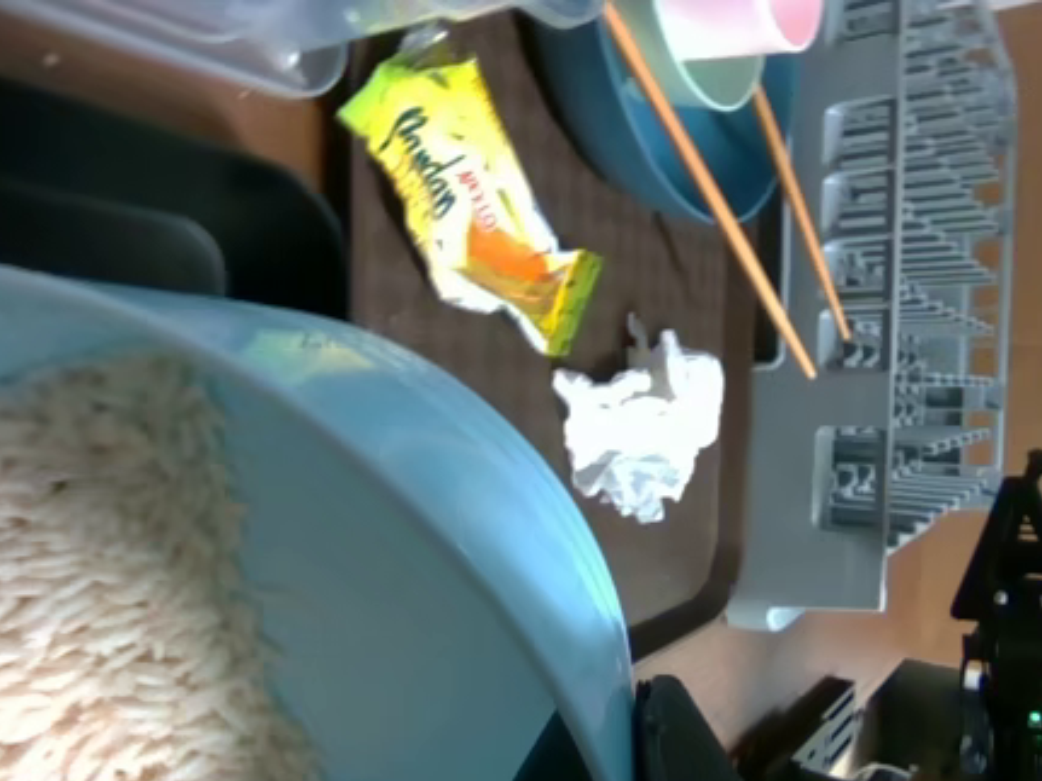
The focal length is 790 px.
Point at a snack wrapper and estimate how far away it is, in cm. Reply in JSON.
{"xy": [421, 117], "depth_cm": 24.9}
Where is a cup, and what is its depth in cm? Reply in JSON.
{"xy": [699, 83], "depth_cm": 34.8}
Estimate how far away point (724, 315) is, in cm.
48.3
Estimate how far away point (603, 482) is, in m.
0.352
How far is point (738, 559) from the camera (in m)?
0.495
